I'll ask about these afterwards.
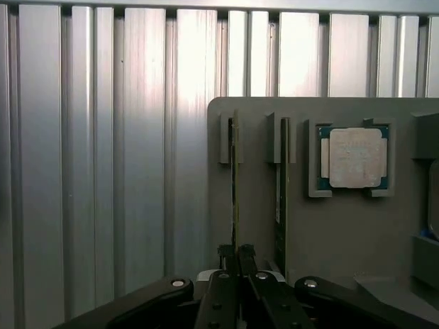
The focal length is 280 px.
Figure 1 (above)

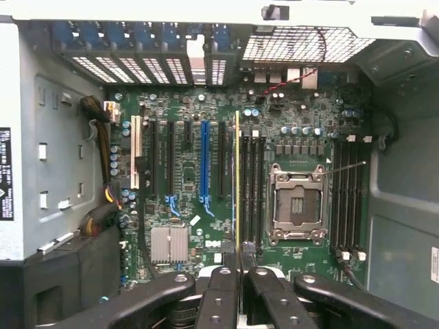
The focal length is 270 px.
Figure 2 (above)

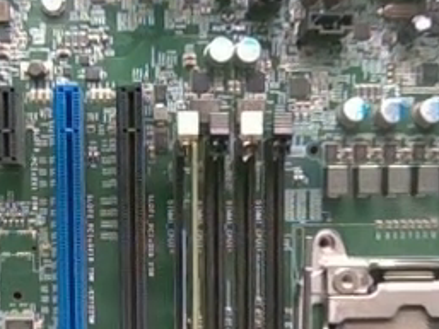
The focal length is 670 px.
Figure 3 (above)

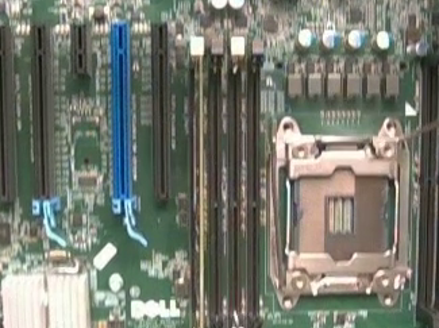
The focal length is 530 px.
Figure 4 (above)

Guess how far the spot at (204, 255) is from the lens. About 28.5 cm.
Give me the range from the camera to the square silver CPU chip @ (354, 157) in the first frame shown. Around 20.1 cm.
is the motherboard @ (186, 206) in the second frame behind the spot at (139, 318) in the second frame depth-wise yes
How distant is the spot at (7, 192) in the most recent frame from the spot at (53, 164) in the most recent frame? approx 2.8 cm
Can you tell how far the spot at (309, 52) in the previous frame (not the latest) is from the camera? About 24.4 cm.
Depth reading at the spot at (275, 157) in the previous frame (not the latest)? Its depth is about 23.3 cm.
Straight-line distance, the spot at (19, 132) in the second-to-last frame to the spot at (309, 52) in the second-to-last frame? About 10.3 cm.
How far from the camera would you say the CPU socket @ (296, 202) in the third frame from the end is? Estimated at 33.8 cm.
